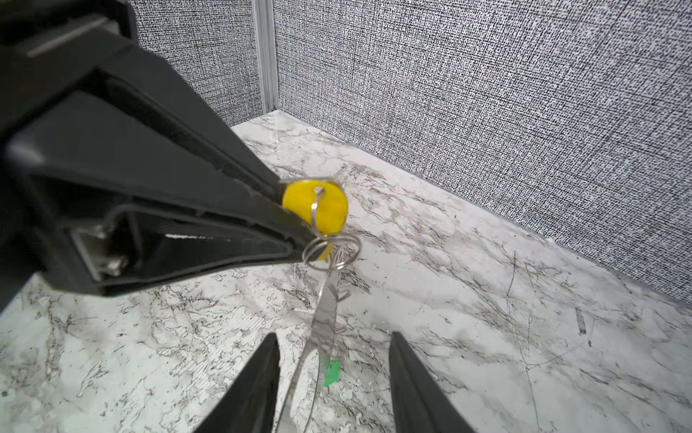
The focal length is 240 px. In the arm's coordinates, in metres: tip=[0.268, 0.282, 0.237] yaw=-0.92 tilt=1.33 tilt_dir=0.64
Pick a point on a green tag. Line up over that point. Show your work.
Green tag: at (332, 372)
Where the gripper would land: below the image
Gap right in the image ≈ 0.015 m
Gap up in the image ≈ 0.059 m
Image right, in the arm's axes = (cos(yaw), sin(yaw)) = (cos(-0.92), sin(-0.92)) = (0.606, -0.796)
Image up, in the arm's axes = (-sin(yaw), cos(yaw)) = (0.796, 0.606)
Move = gap right · image right + gap up · image up = 0.015 · (0.606, -0.796) + 0.059 · (0.796, 0.606) = (0.056, 0.024) m
Target = tip + move = (0.268, 0.282) + (0.056, 0.024) = (0.324, 0.306) m
Length of the move = √(0.056² + 0.024²) = 0.061 m
Already lined up (within 0.02 m)? 0.061 ≥ 0.02, so no
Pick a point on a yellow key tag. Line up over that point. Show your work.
Yellow key tag: at (299, 197)
Where the gripper would land: below the image
Gap right in the image ≈ -0.015 m
Gap up in the image ≈ 0.024 m
Image right, in the arm's axes = (cos(yaw), sin(yaw)) = (cos(-0.92), sin(-0.92)) = (0.606, -0.796)
Image up, in the arm's axes = (-sin(yaw), cos(yaw)) = (0.796, 0.606)
Move = gap right · image right + gap up · image up = -0.015 · (0.606, -0.796) + 0.024 · (0.796, 0.606) = (0.010, 0.026) m
Target = tip + move = (0.268, 0.282) + (0.010, 0.026) = (0.278, 0.308) m
Length of the move = √(0.010² + 0.026²) = 0.028 m
Already lined up (within 0.02 m)? 0.028 ≥ 0.02, so no
